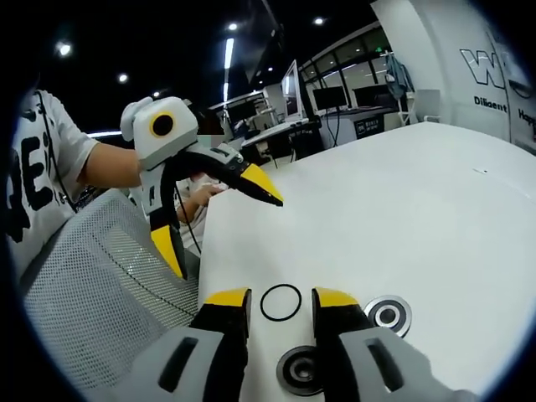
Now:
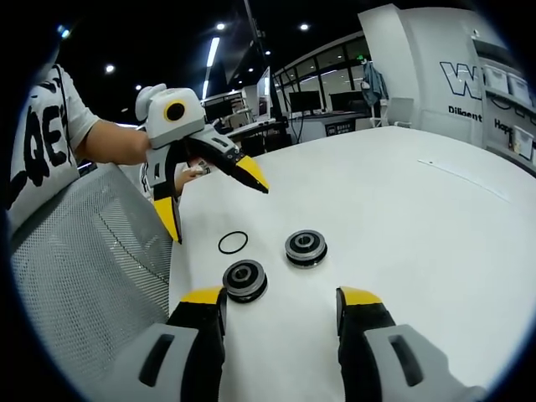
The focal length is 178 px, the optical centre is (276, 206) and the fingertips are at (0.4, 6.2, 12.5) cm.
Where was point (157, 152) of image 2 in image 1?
[152, 173]
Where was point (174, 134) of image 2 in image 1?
[166, 150]
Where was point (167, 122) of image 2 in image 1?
[155, 139]
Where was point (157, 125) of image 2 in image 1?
[145, 143]
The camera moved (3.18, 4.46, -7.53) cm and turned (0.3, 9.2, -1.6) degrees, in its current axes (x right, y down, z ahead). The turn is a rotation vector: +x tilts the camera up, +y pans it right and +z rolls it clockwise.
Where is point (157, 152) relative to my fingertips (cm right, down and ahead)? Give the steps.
In image 1: (152, 173)
Lens distortion: too large to triangulate
Depth by eye: about 17.8 cm
Right of the camera: about -14.7 cm
Down from the camera: about -6.6 cm
From the fingertips = (right, down, depth) - fingertips = (-14.7, -6.6, 17.8) - (0.4, 6.2, 12.5) = (-15.1, -12.8, 5.3) cm
Would the fingertips close on that exact spot? no
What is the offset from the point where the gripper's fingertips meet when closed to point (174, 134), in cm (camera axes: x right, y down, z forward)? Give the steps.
In image 1: (166, 150)
Lens distortion: too large to triangulate
Depth by eye: about 18.0 cm
Right of the camera: about -12.5 cm
Down from the camera: about -8.8 cm
From the fingertips = (right, down, depth) - fingertips = (-12.5, -8.8, 18.0) - (0.4, 6.2, 12.5) = (-12.9, -15.0, 5.5) cm
Would the fingertips close on that exact spot? no
